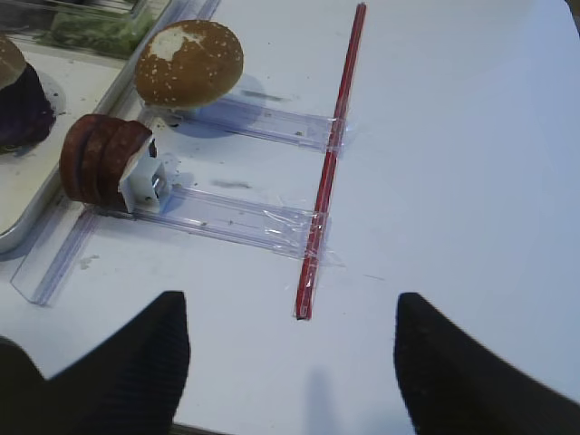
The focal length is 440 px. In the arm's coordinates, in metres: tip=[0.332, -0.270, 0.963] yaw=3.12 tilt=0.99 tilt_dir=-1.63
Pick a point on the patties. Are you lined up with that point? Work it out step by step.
Patties: at (101, 163)
Going straight down, the gripper lands at: (272, 428)
Offset right in the image ~ -0.117 m
Offset up in the image ~ 0.148 m
Image right, in the arm's axes = (cos(yaw), sin(yaw)) = (cos(3.12), sin(3.12)) = (-1.000, 0.022)
Image up, in the arm's axes = (-sin(yaw), cos(yaw)) = (-0.022, -1.000)
Move = offset right * image right + offset up * image up = -0.117 * (-1.000, 0.022) + 0.148 * (-0.022, -1.000) = (0.114, -0.151) m
New position = tip + move = (0.332, -0.270) + (0.114, -0.151) = (0.446, -0.421) m
Distance to move = sqrt(0.114**2 + (-0.151)**2) = 0.189 m
Lined up (within 0.02 m)? 0.189 >= 0.02, so no
